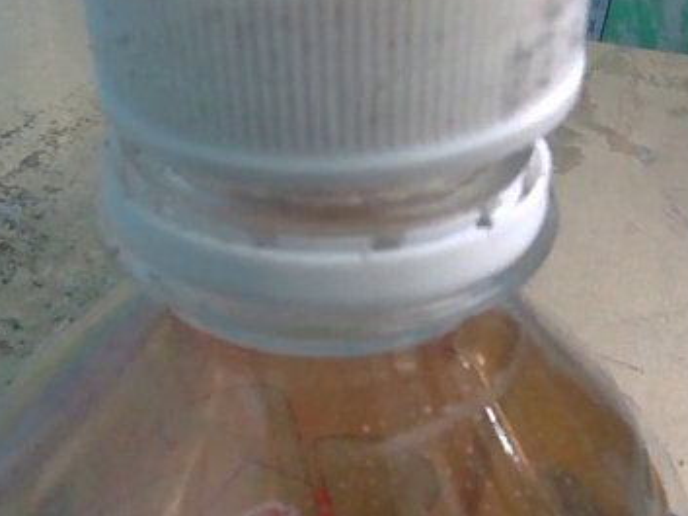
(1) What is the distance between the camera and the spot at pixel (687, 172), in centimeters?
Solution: 41.8 cm
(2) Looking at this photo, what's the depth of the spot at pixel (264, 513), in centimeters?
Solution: 6.6 cm
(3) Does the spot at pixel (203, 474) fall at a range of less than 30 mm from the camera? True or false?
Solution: false
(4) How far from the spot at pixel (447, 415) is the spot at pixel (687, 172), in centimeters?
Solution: 39.4 cm
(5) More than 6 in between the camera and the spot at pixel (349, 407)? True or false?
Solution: false
